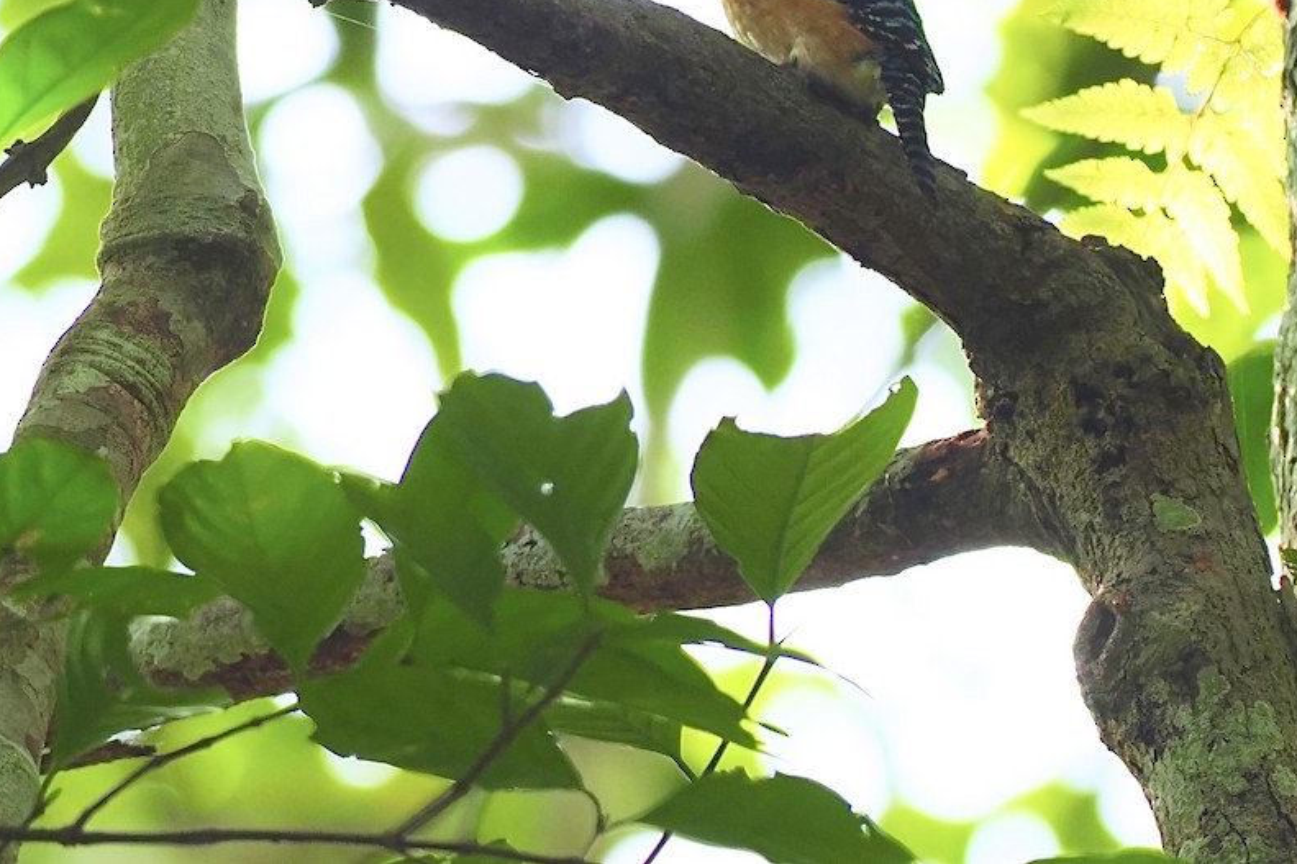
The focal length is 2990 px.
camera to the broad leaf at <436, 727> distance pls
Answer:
45.2 inches.
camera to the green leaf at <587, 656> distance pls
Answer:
44.9 inches.
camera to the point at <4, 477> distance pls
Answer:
44.8 inches.
